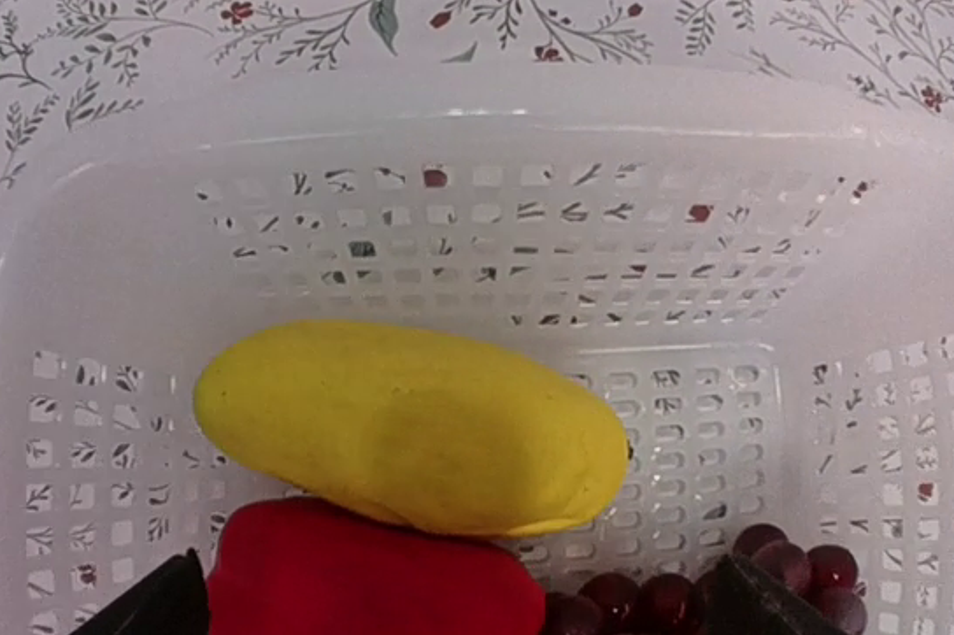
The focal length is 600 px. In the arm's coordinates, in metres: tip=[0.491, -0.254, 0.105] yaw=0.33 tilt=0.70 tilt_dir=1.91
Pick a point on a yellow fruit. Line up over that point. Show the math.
Yellow fruit: at (432, 432)
Spot straight below the gripper: (459, 556)
Error right in the picture ≈ -0.006 m
Error up in the picture ≈ 0.029 m
Picture right, in the arm's axes = (cos(yaw), sin(yaw)) = (cos(0.33), sin(0.33)) = (0.946, 0.324)
Picture up, in the arm's axes = (-sin(yaw), cos(yaw)) = (-0.324, 0.946)
Move = error right × picture right + error up × picture up = -0.006 × (0.946, 0.324) + 0.029 × (-0.324, 0.946) = (-0.015, 0.025) m
Target = tip + move = (0.491, -0.254) + (-0.015, 0.025) = (0.476, -0.229) m
Distance to move = √((-0.015)² + 0.025²) = 0.029 m
Lined up already (within 0.02 m)? 0.029 ≥ 0.02, so no
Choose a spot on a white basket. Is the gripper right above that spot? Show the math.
White basket: at (774, 267)
Spot straight below the gripper: (459, 556)
Error right in the picture ≈ 0.092 m
Error up in the picture ≈ 0.073 m
Picture right, in the arm's axes = (cos(yaw), sin(yaw)) = (cos(0.33), sin(0.33)) = (0.946, 0.324)
Picture up, in the arm's axes = (-sin(yaw), cos(yaw)) = (-0.324, 0.946)
Move = error right × picture right + error up × picture up = 0.092 × (0.946, 0.324) + 0.073 × (-0.324, 0.946) = (0.063, 0.099) m
Target = tip + move = (0.491, -0.254) + (0.063, 0.099) = (0.554, -0.155) m
Distance to move = √(0.063² + 0.099²) = 0.117 m
Lined up (within 0.02 m)? 0.117 ≥ 0.02, so no
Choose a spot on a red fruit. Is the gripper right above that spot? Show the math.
Red fruit: at (754, 537)
Spot straight below the gripper: (459, 556)
Error right in the picture ≈ 0.097 m
Error up in the picture ≈ -0.009 m, after correcting for the viewing angle (in raw pixels, the point is above the landing spot)
Picture right, in the arm's axes = (cos(yaw), sin(yaw)) = (cos(0.33), sin(0.33)) = (0.946, 0.324)
Picture up, in the arm's axes = (-sin(yaw), cos(yaw)) = (-0.324, 0.946)
Move = error right × picture right + error up × picture up = 0.097 × (0.946, 0.324) + (-0.009) × (-0.324, 0.946) = (0.095, 0.023) m
Target = tip + move = (0.491, -0.254) + (0.095, 0.023) = (0.586, -0.231) m
Distance to move = √(0.095² + 0.023²) = 0.098 m
Lined up (within 0.02 m)? 0.098 ≥ 0.02, so no
